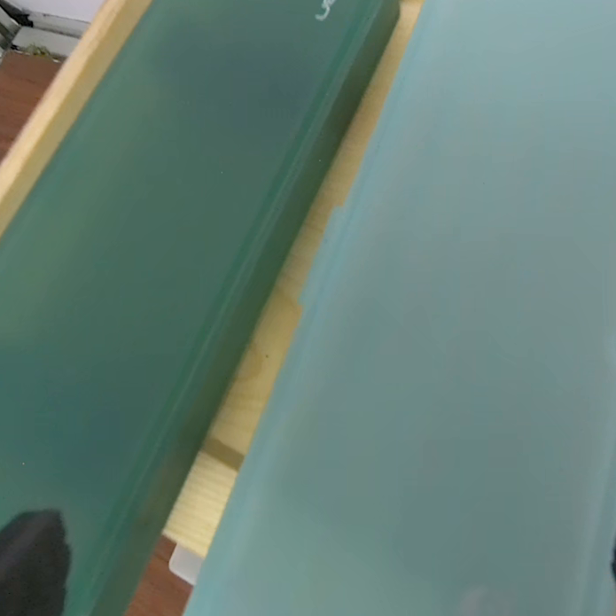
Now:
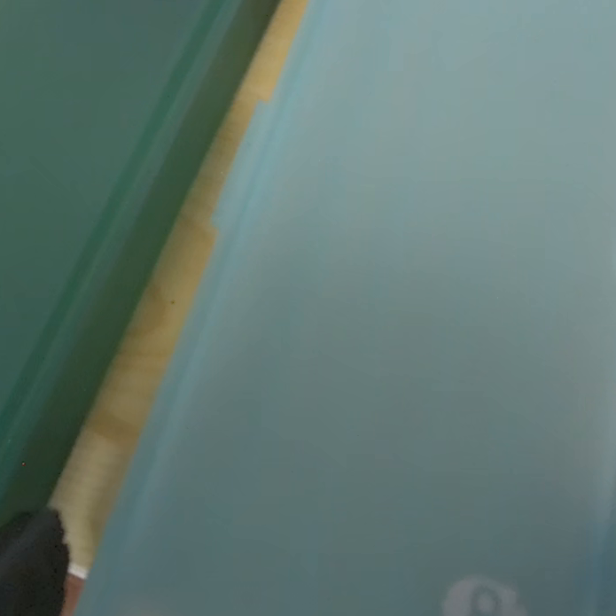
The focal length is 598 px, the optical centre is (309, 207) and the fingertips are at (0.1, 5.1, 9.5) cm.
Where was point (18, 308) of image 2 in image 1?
[161, 360]
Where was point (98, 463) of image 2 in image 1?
[214, 479]
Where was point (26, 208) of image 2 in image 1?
[166, 284]
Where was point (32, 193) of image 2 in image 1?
[171, 273]
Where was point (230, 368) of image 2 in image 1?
[309, 417]
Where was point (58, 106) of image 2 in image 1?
[189, 206]
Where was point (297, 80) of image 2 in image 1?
[367, 187]
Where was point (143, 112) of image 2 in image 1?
[250, 212]
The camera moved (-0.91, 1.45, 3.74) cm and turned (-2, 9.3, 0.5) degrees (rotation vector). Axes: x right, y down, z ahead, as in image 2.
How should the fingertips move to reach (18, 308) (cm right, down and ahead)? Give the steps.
Same point in image 1: (161, 360)
Lens distortion: small, but non-square pixels can throw off triangulation
Depth ≈ 10.3 cm
Right of the camera ≈ -5.1 cm
Down from the camera ≈ 1.6 cm
Offset = (right, down, depth) − fingertips = (-5.1, 1.6, 10.3) − (0.1, 5.1, 9.5) = (-5.2, -3.5, 0.8) cm
Between the fingers? no
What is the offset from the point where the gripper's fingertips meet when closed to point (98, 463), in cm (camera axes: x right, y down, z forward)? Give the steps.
Same point in image 1: (214, 479)
Lens distortion: small, but non-square pixels can throw off triangulation
Depth ≈ 11.1 cm
Right of the camera ≈ -3.9 cm
Down from the camera ≈ 4.4 cm
Offset = (right, down, depth) − fingertips = (-3.9, 4.4, 11.1) − (0.1, 5.1, 9.5) = (-4.0, -0.7, 1.6) cm
Between the fingers? no
